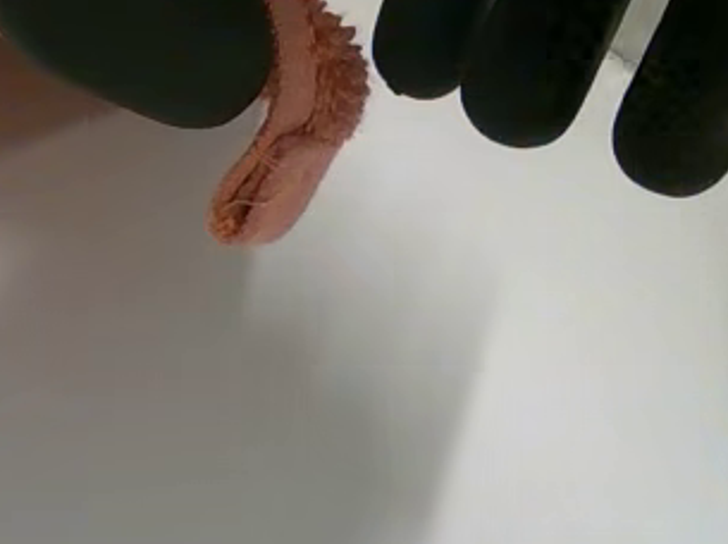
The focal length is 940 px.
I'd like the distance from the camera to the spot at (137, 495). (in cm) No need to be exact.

18 cm

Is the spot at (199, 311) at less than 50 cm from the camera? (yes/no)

Yes

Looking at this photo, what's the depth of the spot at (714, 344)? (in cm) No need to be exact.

36 cm

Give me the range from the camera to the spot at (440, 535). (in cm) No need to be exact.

22 cm

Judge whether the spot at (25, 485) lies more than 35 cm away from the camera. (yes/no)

No

